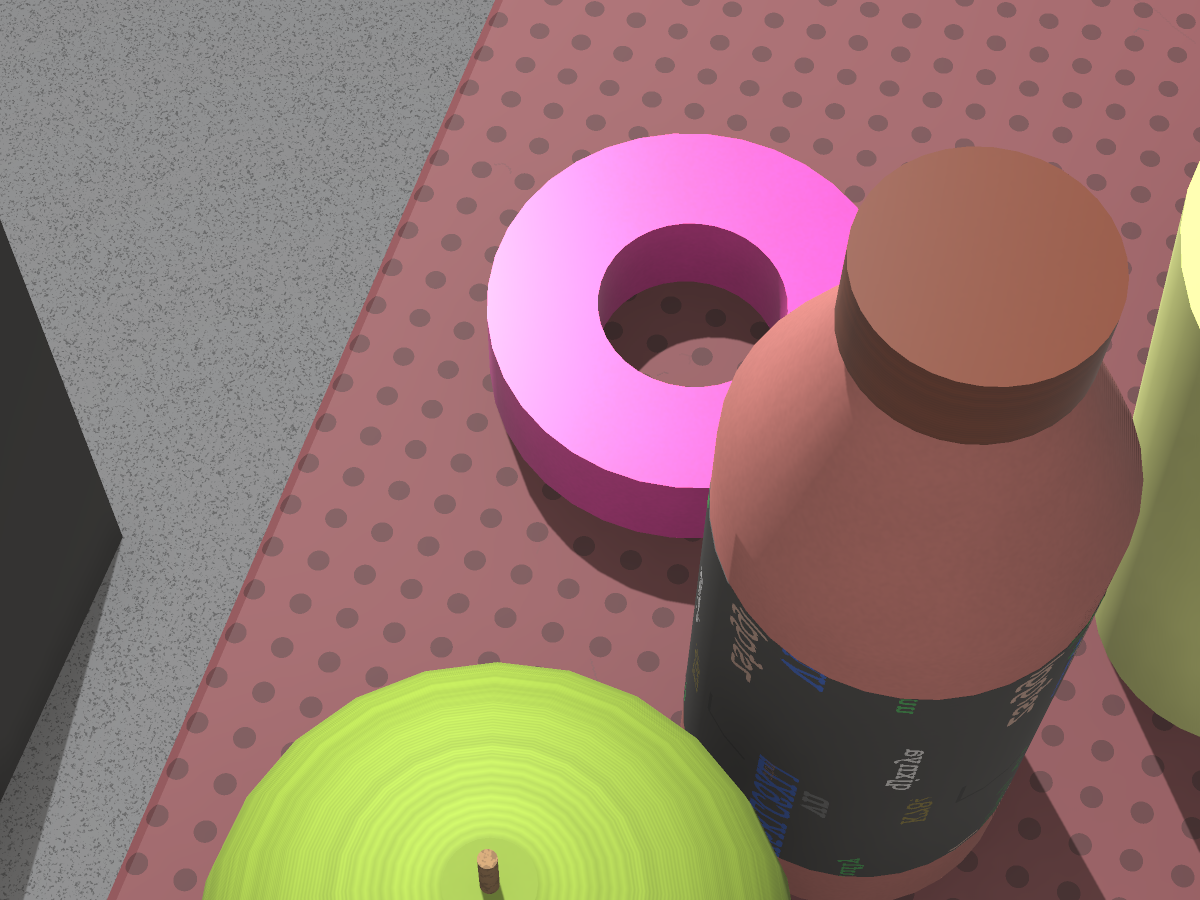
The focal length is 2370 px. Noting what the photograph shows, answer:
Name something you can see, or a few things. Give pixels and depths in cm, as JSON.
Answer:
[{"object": "bottle", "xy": [914, 521], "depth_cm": 26.8}]

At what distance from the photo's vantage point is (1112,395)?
0.280 meters

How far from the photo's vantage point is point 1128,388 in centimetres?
41.4

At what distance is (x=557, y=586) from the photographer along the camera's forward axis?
0.395 meters

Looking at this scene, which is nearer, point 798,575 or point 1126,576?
point 798,575

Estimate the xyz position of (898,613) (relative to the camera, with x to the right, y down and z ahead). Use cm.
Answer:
(3.5, 1.9, 27.7)

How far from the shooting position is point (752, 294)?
1.370ft

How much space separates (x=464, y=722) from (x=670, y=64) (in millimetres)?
176

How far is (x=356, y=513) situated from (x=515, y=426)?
3.1 cm

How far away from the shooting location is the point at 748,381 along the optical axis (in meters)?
0.290

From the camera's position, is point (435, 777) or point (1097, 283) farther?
point (435, 777)

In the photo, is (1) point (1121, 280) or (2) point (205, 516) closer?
(1) point (1121, 280)

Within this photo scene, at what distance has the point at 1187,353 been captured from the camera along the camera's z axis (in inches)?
11.92

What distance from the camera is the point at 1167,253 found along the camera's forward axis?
16.82 inches

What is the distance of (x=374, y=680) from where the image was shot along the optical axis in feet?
1.271

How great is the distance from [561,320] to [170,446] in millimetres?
871

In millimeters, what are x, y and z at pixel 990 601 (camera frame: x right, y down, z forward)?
(45, 18, 275)

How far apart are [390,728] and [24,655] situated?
85.2cm
